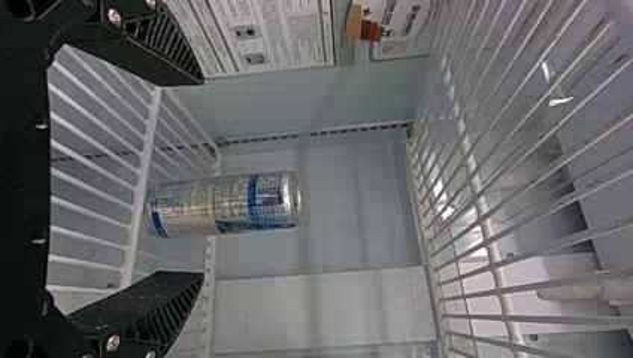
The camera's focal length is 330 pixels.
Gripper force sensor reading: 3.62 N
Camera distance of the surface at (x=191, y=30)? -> Depth: 29 centimetres.
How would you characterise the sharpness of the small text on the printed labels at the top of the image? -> Blurry and illegible
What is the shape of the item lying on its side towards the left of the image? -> Cylindrical
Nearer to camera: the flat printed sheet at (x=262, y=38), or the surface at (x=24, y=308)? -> Closer: the surface at (x=24, y=308)
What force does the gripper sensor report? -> 3.62 N
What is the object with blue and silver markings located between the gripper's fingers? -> A can
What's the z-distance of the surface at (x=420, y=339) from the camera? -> About 37 centimetres.
